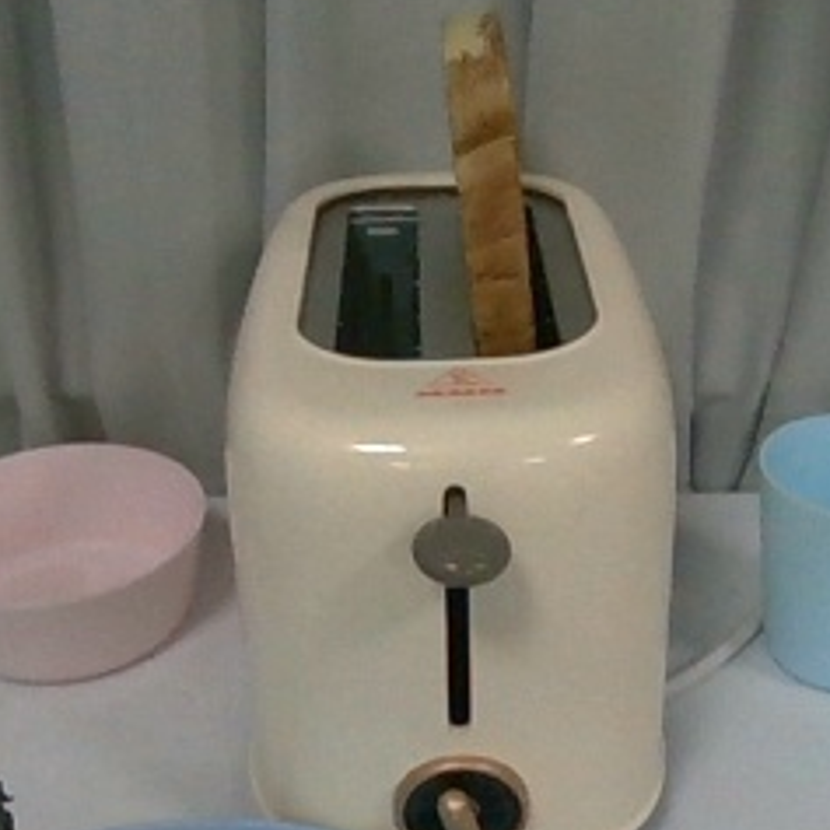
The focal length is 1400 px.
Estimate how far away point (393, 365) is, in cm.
38.9
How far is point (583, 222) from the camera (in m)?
0.483
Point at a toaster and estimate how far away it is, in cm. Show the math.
Pixel: (450, 516)
Edge pixels: (232, 521), (674, 521)
Size in the image = 674 - 232 = 442 px
Physical size ≈ 12.3 cm
Distance = focal length × physical size / size in the image = 1400 × 12.3 / 442 = 39.0 cm
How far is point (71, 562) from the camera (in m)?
0.591
